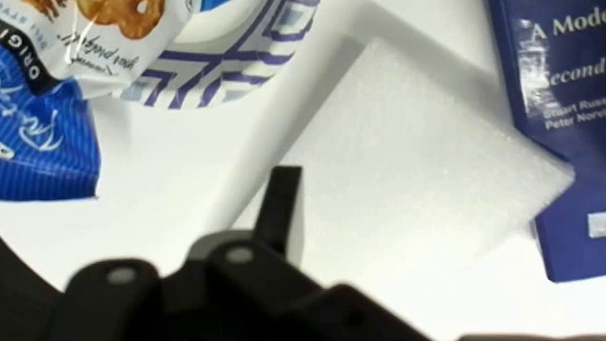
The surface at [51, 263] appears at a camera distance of 16.6 in.
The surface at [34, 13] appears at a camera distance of 11.1 in.
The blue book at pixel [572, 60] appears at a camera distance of 11.1 in.
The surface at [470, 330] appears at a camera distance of 16.1 in.
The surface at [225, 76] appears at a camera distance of 12.6 in.
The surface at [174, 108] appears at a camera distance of 12.9 in.
